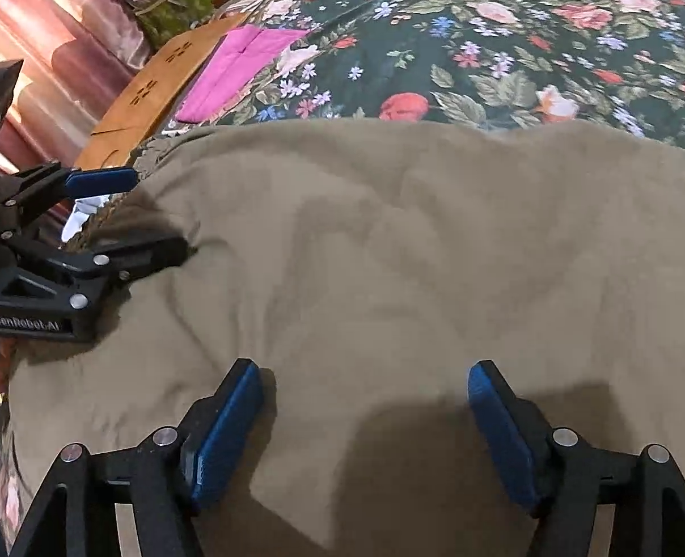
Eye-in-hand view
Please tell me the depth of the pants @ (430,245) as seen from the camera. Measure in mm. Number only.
134
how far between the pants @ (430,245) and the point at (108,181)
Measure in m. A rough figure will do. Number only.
0.21
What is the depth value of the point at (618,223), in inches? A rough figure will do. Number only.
4
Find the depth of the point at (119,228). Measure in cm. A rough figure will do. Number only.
17
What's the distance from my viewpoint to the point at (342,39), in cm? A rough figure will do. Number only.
22
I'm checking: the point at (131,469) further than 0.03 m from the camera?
yes
